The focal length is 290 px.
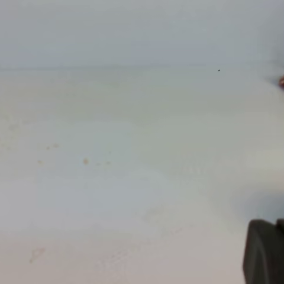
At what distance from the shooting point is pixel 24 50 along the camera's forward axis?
51.1 cm

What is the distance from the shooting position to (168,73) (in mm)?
575

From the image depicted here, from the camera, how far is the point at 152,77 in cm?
55.9

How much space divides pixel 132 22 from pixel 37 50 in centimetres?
17.7

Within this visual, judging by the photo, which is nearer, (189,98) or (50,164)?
(50,164)

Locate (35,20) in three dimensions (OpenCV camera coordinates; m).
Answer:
(-0.179, -0.206, 0.485)

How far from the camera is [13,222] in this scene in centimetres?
29.3

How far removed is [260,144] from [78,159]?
0.805 ft

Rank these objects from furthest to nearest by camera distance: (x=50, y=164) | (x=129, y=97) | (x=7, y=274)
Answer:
(x=129, y=97), (x=50, y=164), (x=7, y=274)

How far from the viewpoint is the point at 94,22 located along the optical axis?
0.504 metres

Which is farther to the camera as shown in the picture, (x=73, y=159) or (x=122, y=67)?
(x=122, y=67)

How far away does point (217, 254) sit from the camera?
0.273m

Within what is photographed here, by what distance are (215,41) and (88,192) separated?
0.397 meters

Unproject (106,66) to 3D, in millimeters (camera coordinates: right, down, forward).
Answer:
(-68, -145, 555)

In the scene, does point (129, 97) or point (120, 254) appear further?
point (129, 97)

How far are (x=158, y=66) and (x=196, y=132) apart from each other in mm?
211

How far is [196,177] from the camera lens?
351mm

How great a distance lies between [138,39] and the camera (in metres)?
0.534

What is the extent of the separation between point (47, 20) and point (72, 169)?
285 millimetres

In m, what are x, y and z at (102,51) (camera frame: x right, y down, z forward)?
(-0.074, -0.168, 0.534)

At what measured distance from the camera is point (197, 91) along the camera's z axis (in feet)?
1.704

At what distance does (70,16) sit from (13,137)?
23.3 centimetres

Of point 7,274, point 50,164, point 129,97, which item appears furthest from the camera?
point 129,97
